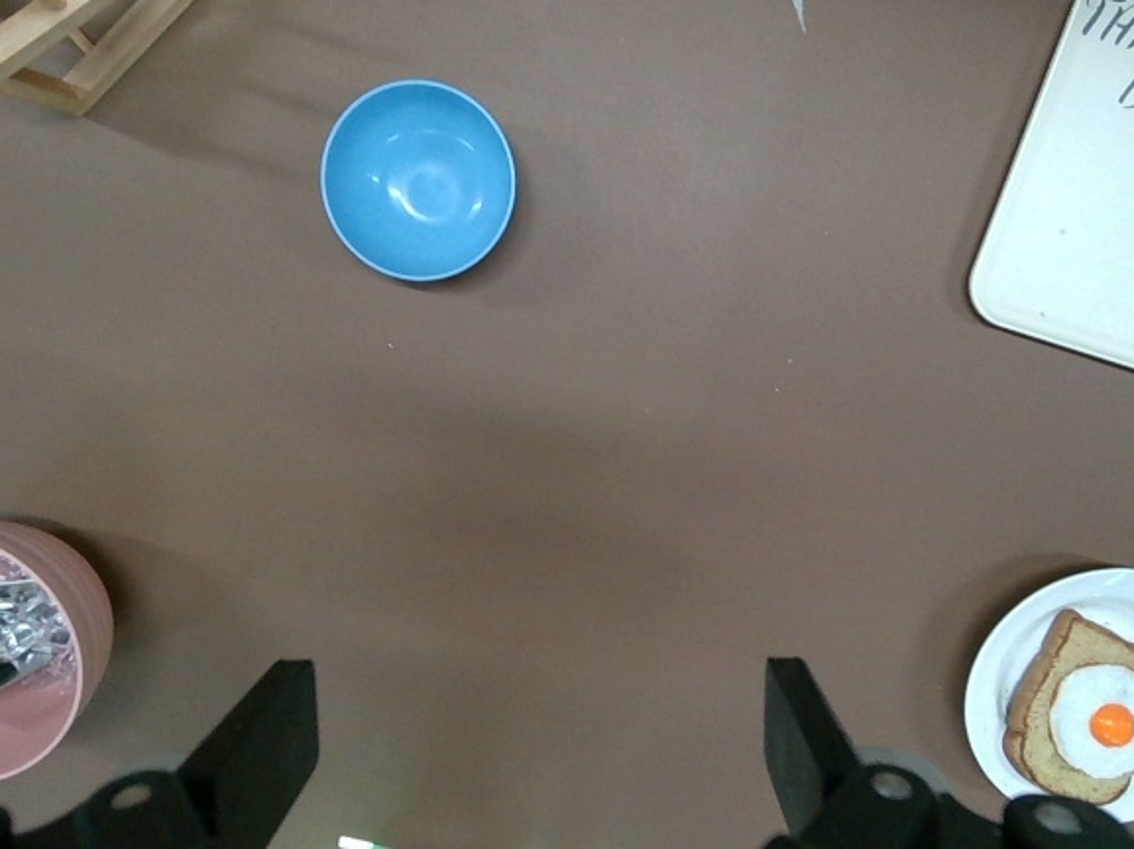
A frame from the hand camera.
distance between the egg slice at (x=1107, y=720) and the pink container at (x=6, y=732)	851 mm
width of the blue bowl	133 mm
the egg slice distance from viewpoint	581 mm
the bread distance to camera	575 mm
